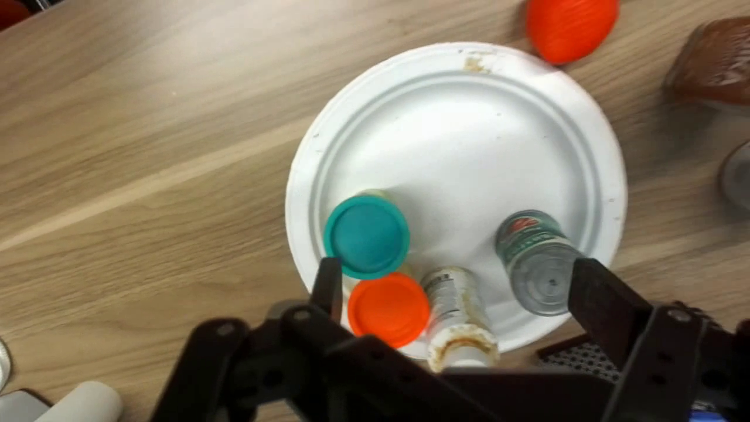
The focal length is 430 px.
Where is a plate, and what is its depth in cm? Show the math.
Pixel: (462, 128)
Opposite edges: (305, 136), (620, 236)
Apparent size = √((620 - 305)² + (236 - 136)²) = 330 px
True size ≈ 21.1 cm
Depth = focal length × true size / apparent size = 430 × 21.1 / 330 = 27.5 cm
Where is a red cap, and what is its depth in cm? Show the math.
Pixel: (389, 306)
Opposite edges: (351, 294), (427, 320)
Apparent size = √((427 - 351)² + (320 - 294)²) = 80 px
True size ≈ 5.1 cm
Depth = focal length × true size / apparent size = 430 × 5.1 / 80 = 27.4 cm
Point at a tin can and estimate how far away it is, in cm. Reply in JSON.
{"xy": [537, 254], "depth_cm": 23.8}
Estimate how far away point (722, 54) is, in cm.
21.6
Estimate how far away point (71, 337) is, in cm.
36.3
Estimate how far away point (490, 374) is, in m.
0.096
